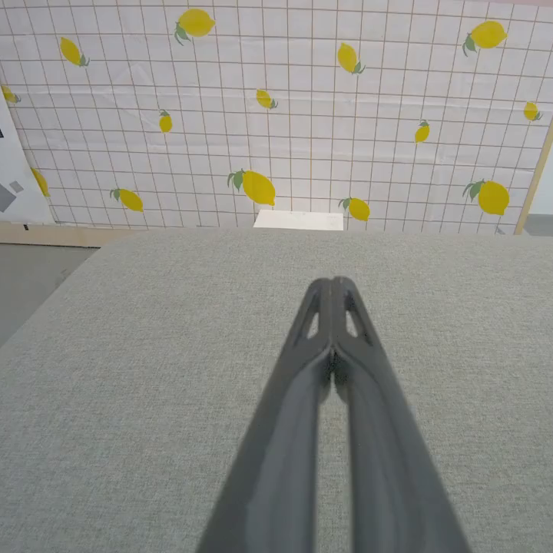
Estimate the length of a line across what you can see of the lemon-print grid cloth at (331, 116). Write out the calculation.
Real span ~ 125.9 cm
Opposite edges: (13, 116), (551, 116)
Span in pixels = 551 - 13 = 538 px
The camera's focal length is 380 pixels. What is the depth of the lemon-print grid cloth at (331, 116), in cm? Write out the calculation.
Distance from the camera = focal length * real span / span in pixels = 380 * 125.9 / 538 = 88.9 cm
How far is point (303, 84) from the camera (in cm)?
82.6
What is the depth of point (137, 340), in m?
0.31
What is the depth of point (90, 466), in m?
0.22
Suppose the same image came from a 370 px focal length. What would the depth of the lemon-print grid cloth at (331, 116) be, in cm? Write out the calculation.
Distance from the camera = focal length * real span / span in pixels = 370 * 125.9 / 538 = 86.6 cm
